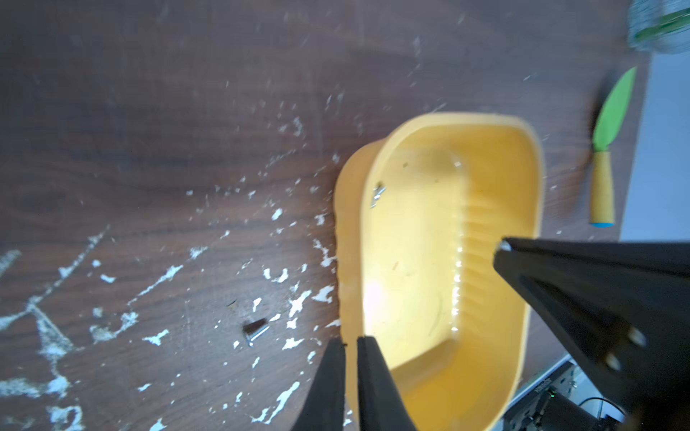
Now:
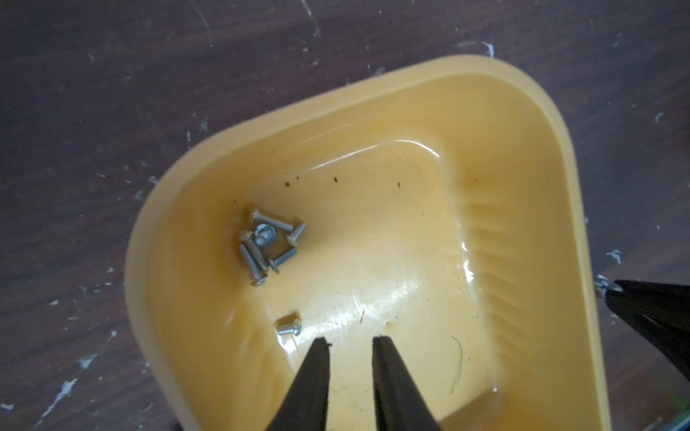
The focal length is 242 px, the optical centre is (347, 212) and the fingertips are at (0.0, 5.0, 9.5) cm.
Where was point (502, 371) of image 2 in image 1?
[460, 325]
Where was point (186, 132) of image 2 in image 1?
[329, 95]
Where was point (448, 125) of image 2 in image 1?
[478, 152]
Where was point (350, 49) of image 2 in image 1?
[432, 84]
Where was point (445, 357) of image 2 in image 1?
[430, 309]
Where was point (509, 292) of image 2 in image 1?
[482, 265]
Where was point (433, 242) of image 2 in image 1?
[444, 226]
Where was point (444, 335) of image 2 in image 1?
[434, 292]
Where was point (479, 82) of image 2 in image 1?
[514, 133]
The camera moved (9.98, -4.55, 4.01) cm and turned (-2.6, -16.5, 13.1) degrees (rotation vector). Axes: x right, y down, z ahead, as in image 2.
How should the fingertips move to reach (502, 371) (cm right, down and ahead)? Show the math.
In image 1: (460, 325)
Lens distortion: small
With the camera's turn undone = (460, 325) rotated by (2.6, 16.5, -13.1) degrees = (586, 293)
Disparity in x = 586 - 502 = 84 px
Pixels from centre = 586 - 347 = 239 px
Depth = (focal length * move right - pixels from centre * move ahead) / disparity = (242 * 9.98 - 239 * 4.01) / 84 = (2415.16 - 958.39) / 84 = 1456.77 / 84 = 17.3 cm
Right of the camera ≈ 11.1 cm
Down from the camera ≈ 10.6 cm
From the fingertips = (right, down, depth) - fingertips = (11.1, 10.6, 17.3) - (0.0, 5.0, 9.5) = (11.1, 5.6, 7.8) cm
Is that point where the fingertips would close? no
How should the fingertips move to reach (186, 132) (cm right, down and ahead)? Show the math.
In image 1: (329, 95)
Lens distortion: small
With the camera's turn undone = (329, 95) rotated by (2.6, 16.5, -13.1) degrees = (371, 80)
Disparity in x = 371 - 186 = 185 px
Pixels from centre = 371 - 347 = 24 px
Depth = (focal length * move right - pixels from centre * move ahead) / disparity = (242 * 9.98 - 24 * 4.01) / 185 = (2415.16 - 96.24) / 185 = 2318.92 / 185 = 12.5 cm
Right of the camera ≈ -8.3 cm
Down from the camera ≈ -3.9 cm
From the fingertips = (right, down, depth) - fingertips = (-8.3, -3.9, 12.5) - (0.0, 5.0, 9.5) = (-8.3, -8.9, 3.0) cm
Is that point where the fingertips would close? no
